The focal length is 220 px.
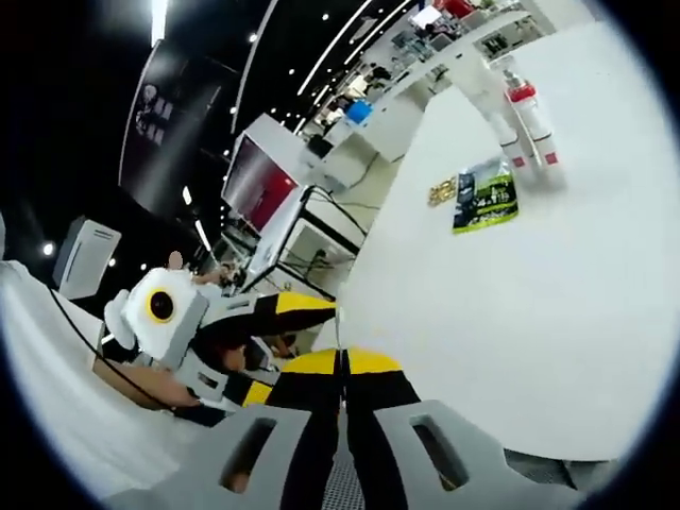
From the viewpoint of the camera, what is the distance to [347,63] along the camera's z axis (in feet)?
12.628

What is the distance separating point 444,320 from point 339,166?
3665 millimetres

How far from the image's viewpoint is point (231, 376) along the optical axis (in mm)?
113

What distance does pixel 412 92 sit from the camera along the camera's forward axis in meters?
2.326

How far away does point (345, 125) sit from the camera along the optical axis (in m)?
2.974

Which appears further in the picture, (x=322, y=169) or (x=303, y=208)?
(x=322, y=169)

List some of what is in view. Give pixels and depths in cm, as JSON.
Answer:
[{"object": "green packet", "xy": [485, 198], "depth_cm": 29.7}]

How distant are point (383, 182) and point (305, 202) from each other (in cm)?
247.9

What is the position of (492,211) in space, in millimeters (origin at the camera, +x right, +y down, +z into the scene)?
(219, -57, 272)

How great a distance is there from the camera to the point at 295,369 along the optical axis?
83 mm

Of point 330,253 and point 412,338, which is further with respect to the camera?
point 330,253

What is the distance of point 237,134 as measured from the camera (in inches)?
152.19

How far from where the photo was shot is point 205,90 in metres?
0.384

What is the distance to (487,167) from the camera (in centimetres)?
32.8

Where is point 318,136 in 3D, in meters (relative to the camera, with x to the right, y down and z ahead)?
(-0.387, -1.858, 3.308)

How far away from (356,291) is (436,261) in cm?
18.3

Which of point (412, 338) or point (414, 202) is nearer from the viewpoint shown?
point (412, 338)

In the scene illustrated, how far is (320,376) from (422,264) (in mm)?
301
